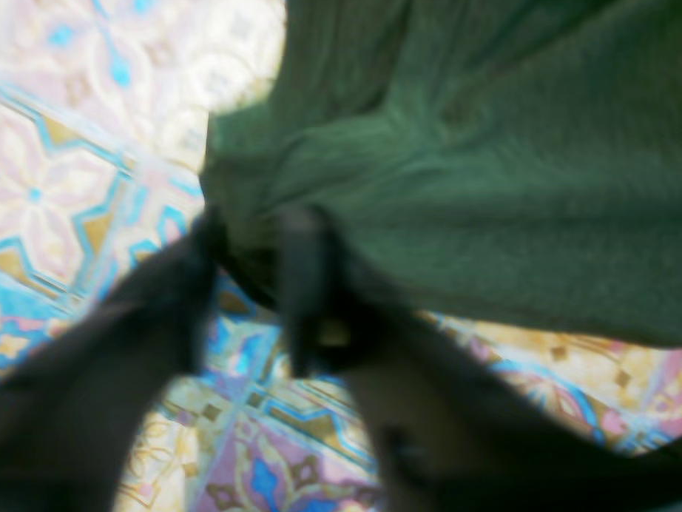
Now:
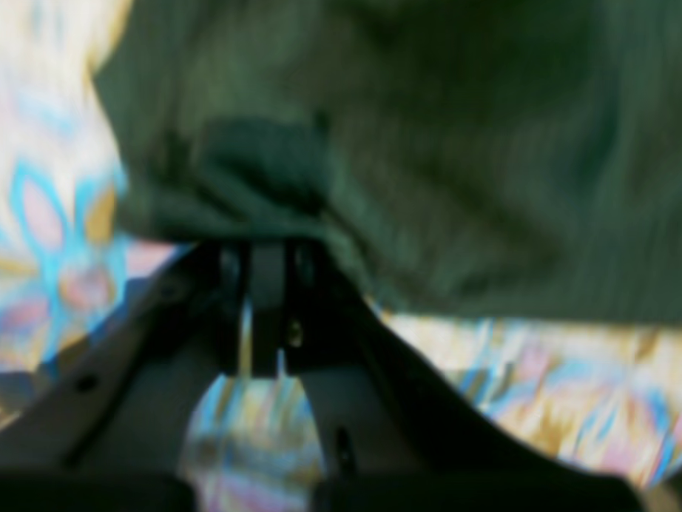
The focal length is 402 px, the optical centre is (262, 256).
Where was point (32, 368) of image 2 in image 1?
hidden
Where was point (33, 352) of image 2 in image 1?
hidden
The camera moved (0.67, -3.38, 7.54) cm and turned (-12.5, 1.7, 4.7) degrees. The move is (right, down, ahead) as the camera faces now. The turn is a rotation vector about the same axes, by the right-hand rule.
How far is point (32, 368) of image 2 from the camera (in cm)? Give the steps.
Same point in image 1: hidden, so can't triangulate
Depth by eye ≈ 12.0 cm
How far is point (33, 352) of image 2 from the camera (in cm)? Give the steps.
Same point in image 1: hidden, so can't triangulate
Depth by eye ≈ 11.8 cm
